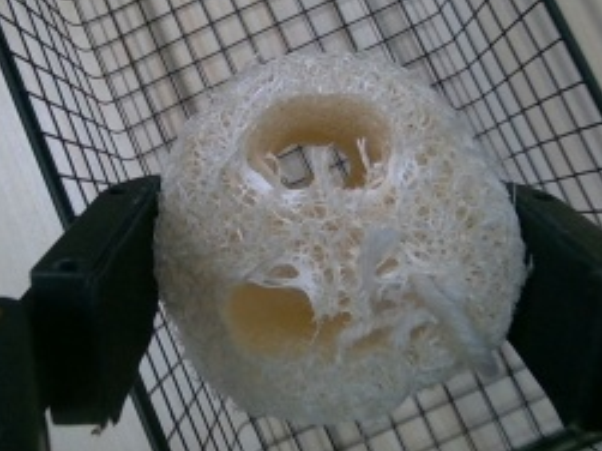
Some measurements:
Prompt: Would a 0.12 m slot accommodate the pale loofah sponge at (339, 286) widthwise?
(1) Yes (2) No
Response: (1) Yes

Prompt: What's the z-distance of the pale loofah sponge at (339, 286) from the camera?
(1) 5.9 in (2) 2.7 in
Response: (2) 2.7 in

